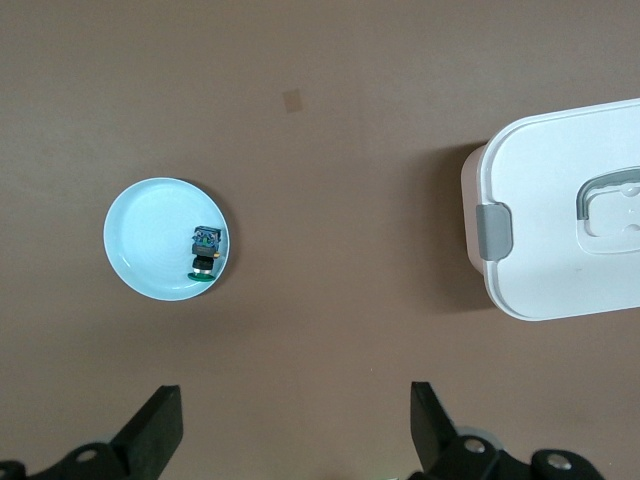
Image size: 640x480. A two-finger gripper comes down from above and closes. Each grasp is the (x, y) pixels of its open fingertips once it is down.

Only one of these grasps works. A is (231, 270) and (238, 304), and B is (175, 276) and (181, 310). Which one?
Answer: B

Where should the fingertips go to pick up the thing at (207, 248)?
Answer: [[183, 267], [199, 299]]

